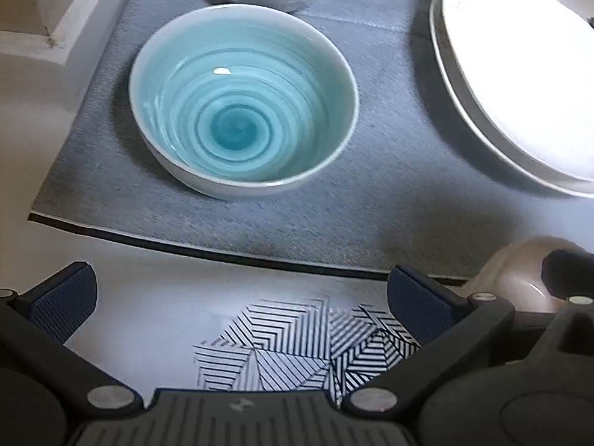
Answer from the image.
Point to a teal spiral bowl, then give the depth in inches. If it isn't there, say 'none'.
(x=242, y=99), 11.4 inches
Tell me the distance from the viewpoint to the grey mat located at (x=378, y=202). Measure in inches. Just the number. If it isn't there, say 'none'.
10.9
